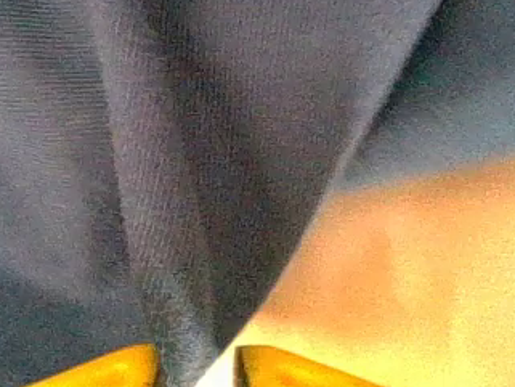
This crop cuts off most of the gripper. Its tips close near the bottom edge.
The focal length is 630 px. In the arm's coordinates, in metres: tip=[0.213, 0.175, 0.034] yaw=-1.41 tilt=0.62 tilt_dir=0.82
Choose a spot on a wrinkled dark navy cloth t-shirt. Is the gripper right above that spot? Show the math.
Wrinkled dark navy cloth t-shirt: pixel (55, 23)
Where the gripper would land: (238, 347)
Error right in the image ≈ -0.035 m
Error up in the image ≈ 0.057 m
Image right, in the arm's axes = (cos(yaw), sin(yaw)) = (cos(-1.41), sin(-1.41)) = (0.160, -0.987)
Image up, in the arm's axes = (-sin(yaw), cos(yaw)) = (0.987, 0.160)
Move = error right × image right + error up × image up = -0.035 × (0.160, -0.987) + 0.057 × (0.987, 0.160) = (0.051, 0.044) m
Target = tip + move = (0.213, 0.175) + (0.051, 0.044) = (0.264, 0.219) m
Length of the move = √(0.051² + 0.044²) = 0.067 m
Lined up (within 0.02 m)? 0.067 ≥ 0.02, so no
